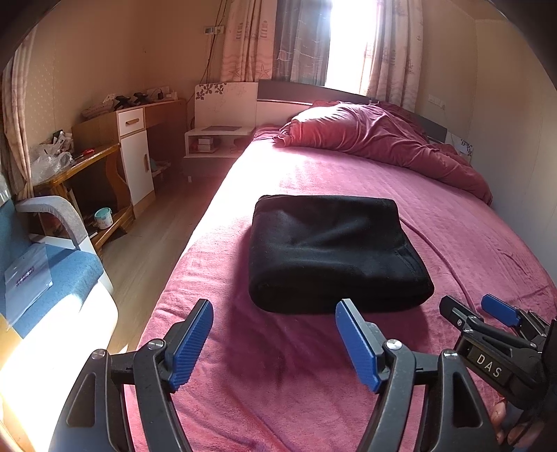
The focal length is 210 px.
- Please tell me whether the black pants seen at column 330, row 250 or the bed seen at column 313, row 382 is farther from the camera.
- the black pants
- What's the length of the vector from the black pants seen at column 330, row 250 to pixel column 388, row 289, in cm?
- approximately 9.9 centimeters
- What's the camera depth reading for pixel column 178, row 284, in cm?
- approximately 30.7 centimeters
- What's the distance from my viewpoint to pixel column 135, row 168, in cm?
- approximately 110.1 centimeters
- Let me know whether pixel column 388, row 289 is farther from the camera than 13 centimeters.
- yep
- How far is pixel column 117, row 302 from me, looking through this camera, in cm?
- approximately 71.4 centimeters
- Pixel column 253, row 327 — depth, in cm?
- approximately 25.9 centimeters
